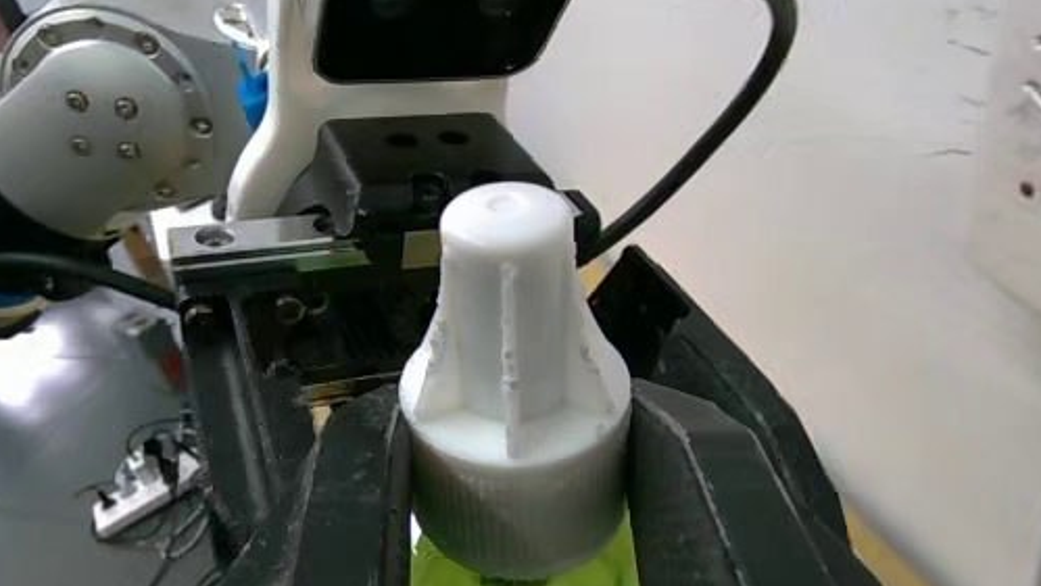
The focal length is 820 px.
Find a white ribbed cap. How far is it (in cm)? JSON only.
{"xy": [514, 386], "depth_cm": 8.3}
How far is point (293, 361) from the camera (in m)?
0.138
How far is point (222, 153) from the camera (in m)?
0.220
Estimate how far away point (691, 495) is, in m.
0.073
